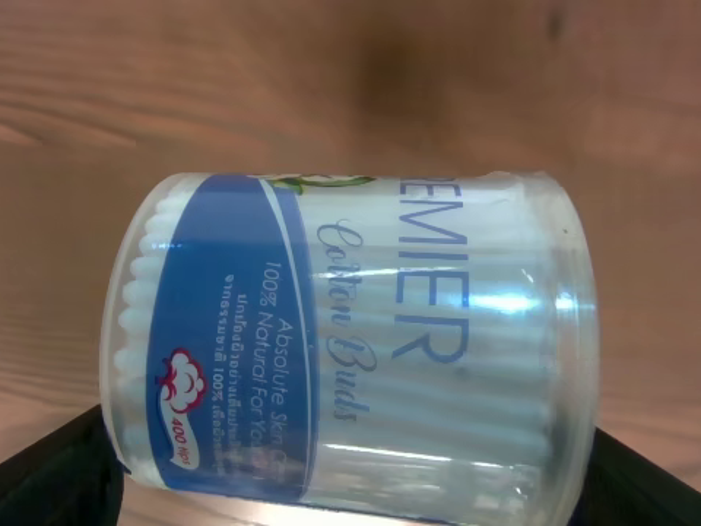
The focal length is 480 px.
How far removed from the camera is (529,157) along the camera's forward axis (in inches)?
12.04

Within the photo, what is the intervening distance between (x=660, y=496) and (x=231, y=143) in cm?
29.6

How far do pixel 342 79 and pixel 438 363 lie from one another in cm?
27.2

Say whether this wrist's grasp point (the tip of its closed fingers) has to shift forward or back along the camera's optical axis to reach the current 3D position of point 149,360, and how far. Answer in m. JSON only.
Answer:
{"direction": "back", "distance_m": 0.024}

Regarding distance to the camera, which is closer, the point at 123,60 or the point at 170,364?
the point at 170,364

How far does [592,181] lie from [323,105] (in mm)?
177

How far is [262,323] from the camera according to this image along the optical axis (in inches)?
2.78

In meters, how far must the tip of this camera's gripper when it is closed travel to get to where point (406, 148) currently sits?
0.242

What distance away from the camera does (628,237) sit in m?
0.307

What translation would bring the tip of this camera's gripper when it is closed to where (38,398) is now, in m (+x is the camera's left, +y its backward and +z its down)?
(0.215, -0.227, 0.062)

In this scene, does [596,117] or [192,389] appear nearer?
[192,389]

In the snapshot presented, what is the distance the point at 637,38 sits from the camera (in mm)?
301

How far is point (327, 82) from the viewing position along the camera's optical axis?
0.307 metres

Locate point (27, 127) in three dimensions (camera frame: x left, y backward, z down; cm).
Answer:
(22.3, -31.3, -9.3)

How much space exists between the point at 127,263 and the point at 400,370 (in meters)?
0.047

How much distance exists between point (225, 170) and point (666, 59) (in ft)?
0.939

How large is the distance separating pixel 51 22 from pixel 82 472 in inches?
13.57

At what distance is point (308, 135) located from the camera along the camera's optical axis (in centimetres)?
30.9

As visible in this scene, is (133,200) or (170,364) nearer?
(170,364)

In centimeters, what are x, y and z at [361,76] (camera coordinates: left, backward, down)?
(-0.7, -30.6, -12.0)

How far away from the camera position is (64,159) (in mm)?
314

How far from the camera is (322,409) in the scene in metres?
0.071

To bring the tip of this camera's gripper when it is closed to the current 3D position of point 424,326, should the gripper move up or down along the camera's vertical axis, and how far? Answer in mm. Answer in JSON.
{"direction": "up", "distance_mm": 24}

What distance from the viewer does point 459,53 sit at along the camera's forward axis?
0.304 metres

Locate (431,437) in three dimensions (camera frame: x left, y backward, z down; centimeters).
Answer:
(-1.2, -7.1, 2.6)
